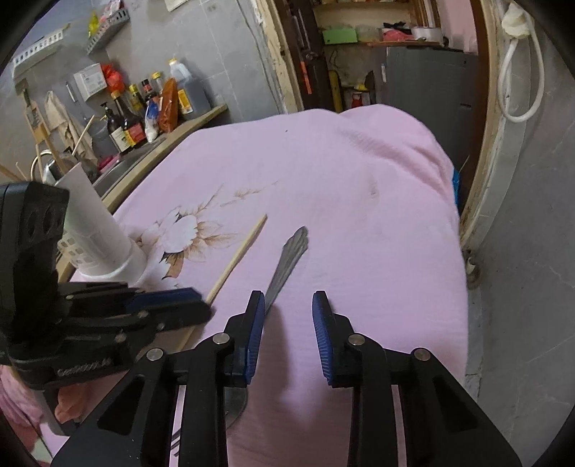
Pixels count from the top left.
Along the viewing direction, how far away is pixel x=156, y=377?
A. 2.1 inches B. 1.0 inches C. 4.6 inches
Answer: A. 2.1 inches
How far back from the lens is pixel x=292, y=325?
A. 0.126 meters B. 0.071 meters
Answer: A. 0.126 meters
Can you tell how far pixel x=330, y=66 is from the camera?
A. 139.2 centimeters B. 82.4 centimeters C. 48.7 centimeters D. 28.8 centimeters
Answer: A. 139.2 centimeters
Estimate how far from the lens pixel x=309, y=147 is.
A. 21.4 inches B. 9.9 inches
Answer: B. 9.9 inches
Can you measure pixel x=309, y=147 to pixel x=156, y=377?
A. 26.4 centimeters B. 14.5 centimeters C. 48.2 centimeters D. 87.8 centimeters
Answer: A. 26.4 centimeters
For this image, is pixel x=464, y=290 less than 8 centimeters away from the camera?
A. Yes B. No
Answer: B. No
